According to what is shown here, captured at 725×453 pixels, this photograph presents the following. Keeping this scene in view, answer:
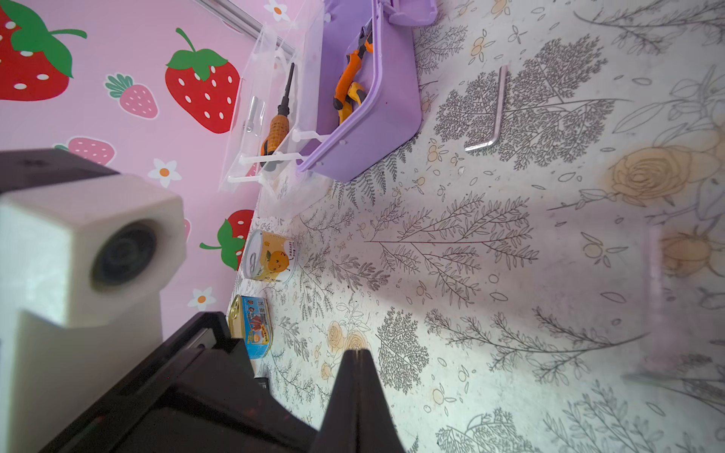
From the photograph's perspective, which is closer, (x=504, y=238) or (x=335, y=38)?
(x=504, y=238)

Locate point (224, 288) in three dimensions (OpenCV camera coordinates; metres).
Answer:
(-0.373, 0.178, 0.710)

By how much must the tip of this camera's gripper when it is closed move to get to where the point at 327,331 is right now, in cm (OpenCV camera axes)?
(-3.6, 7.6, 21.4)

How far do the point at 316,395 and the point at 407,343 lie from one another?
0.151 m

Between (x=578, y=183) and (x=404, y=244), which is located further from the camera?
(x=404, y=244)

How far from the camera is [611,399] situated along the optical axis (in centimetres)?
12.3

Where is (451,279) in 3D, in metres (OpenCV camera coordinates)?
(0.073, 0.043, 0.200)

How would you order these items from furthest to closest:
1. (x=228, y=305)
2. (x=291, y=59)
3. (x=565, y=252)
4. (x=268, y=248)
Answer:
(x=228, y=305) → (x=291, y=59) → (x=268, y=248) → (x=565, y=252)

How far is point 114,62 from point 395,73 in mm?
659

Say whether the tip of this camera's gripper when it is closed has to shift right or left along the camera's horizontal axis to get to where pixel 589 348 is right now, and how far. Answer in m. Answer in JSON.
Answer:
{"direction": "right", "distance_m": 0.122}

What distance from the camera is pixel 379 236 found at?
27.6cm

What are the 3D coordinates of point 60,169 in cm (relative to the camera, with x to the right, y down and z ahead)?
(-7.6, -1.2, 6.5)

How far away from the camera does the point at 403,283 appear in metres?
0.235

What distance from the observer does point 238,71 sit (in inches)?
27.01

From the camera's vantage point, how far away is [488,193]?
0.635ft

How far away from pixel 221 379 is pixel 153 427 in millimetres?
22

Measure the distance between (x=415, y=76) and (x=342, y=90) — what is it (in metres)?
0.118

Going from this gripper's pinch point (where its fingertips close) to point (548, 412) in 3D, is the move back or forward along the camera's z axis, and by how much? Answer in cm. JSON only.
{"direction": "forward", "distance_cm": 4.4}

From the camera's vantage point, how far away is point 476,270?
18.7cm

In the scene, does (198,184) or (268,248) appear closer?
(268,248)

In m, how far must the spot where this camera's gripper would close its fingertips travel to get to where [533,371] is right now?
0.120

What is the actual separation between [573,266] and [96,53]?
842mm

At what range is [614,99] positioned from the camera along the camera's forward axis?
14.8 cm

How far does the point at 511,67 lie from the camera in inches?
7.99

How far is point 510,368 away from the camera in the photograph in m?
0.157

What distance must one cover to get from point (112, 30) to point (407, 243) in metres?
0.751

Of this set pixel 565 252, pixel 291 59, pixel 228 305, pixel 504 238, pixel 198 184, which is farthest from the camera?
pixel 228 305
